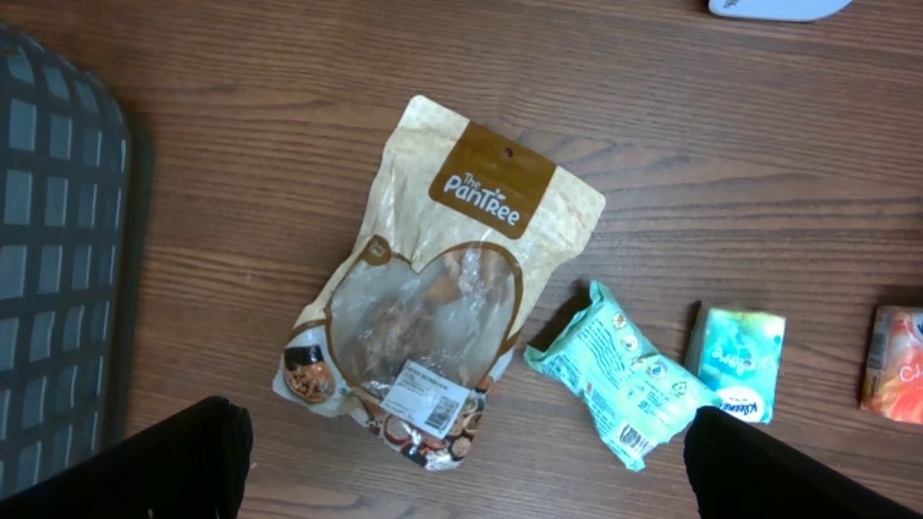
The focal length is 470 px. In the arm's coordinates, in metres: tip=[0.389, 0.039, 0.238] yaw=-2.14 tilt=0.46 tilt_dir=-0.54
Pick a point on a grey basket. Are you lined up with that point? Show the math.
Grey basket: at (65, 144)
Spot straight below the gripper: (466, 311)
Offset right in the picture ≈ -0.216 m
Offset up in the picture ≈ 0.094 m
Picture right, in the arm's axes = (cos(yaw), sin(yaw)) = (cos(-2.14), sin(-2.14)) = (-0.539, -0.842)
Picture up, in the arm's axes = (-sin(yaw), cos(yaw)) = (0.842, -0.539)
Move = offset right · picture right + offset up · picture up = -0.216 · (-0.539, -0.842) + 0.094 · (0.842, -0.539) = (0.196, 0.131) m
New position = tip + move = (0.389, 0.039) + (0.196, 0.131) = (0.585, 0.170) m
Distance to move = √(0.196² + 0.131²) = 0.236 m
Lined up (within 0.02 m)? 0.236 ≥ 0.02, so no
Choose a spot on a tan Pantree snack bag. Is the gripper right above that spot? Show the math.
Tan Pantree snack bag: at (482, 215)
Spot straight below the gripper: (466, 311)
Offset right in the picture ≈ 0.010 m
Offset up in the picture ≈ 0.064 m
Picture right, in the arm's axes = (cos(yaw), sin(yaw)) = (cos(-2.14), sin(-2.14)) = (-0.539, -0.842)
Picture up, in the arm's axes = (-sin(yaw), cos(yaw)) = (0.842, -0.539)
Move = offset right · picture right + offset up · picture up = 0.010 · (-0.539, -0.842) + 0.064 · (0.842, -0.539) = (0.048, -0.043) m
New position = tip + move = (0.389, 0.039) + (0.048, -0.043) = (0.437, -0.004) m
Distance to move = √(0.048² + (-0.043)²) = 0.064 m
Lined up (within 0.02 m)? 0.064 ≥ 0.02, so no
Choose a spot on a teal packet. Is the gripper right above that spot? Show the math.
Teal packet: at (642, 395)
Spot straight below the gripper: (466, 311)
Offset right in the picture ≈ 0.118 m
Offset up in the picture ≈ -0.054 m
Picture right, in the arm's axes = (cos(yaw), sin(yaw)) = (cos(-2.14), sin(-2.14)) = (-0.539, -0.842)
Picture up, in the arm's axes = (-sin(yaw), cos(yaw)) = (0.842, -0.539)
Move = offset right · picture right + offset up · picture up = 0.118 · (-0.539, -0.842) + (-0.054) · (0.842, -0.539) = (-0.109, -0.070) m
New position = tip + move = (0.389, 0.039) + (-0.109, -0.070) = (0.280, -0.031) m
Distance to move = √((-0.109)² + (-0.070)²) = 0.130 m
Lined up (within 0.02 m)? 0.130 ≥ 0.02, so no
